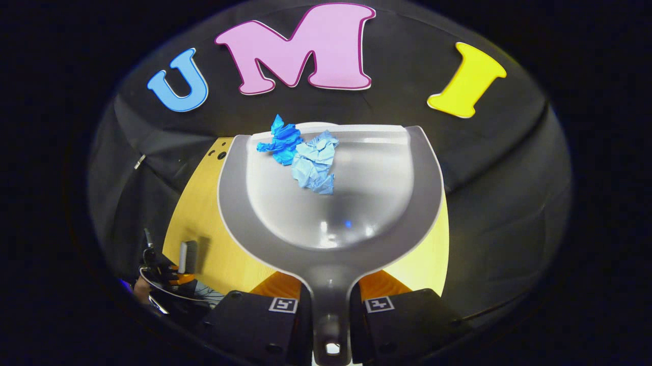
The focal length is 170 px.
What's the depth of the spot at pixel (206,131) in this frame in m?

0.521 m

What's farther from the viewpoint: the spot at pixel (322,101) or the dustpan near (330,214)?

the spot at pixel (322,101)

Would you say the spot at pixel (406,208) or the spot at pixel (261,197) is farther from the camera?

the spot at pixel (261,197)

What's the distance from my viewpoint to the spot at pixel (216,291) in m?

0.279 m

The spot at pixel (344,86): more than 0.76 m from the lens or not?

no

